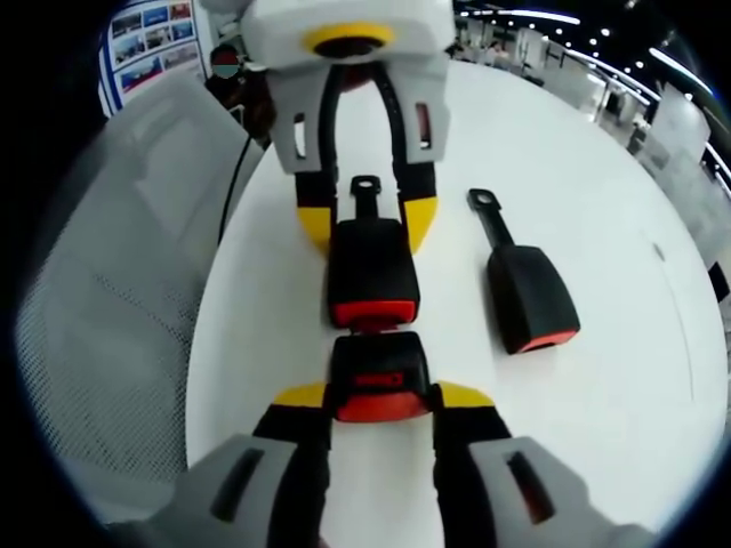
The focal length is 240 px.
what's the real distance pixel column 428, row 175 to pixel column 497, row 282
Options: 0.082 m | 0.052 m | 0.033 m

0.082 m

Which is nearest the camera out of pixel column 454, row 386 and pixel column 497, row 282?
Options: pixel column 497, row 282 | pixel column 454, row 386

pixel column 454, row 386

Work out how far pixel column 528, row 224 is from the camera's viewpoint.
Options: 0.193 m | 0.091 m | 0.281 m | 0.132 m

0.193 m

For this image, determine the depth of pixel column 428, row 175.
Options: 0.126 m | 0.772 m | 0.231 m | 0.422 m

0.126 m

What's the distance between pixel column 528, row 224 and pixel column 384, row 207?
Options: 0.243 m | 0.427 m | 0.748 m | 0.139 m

0.139 m

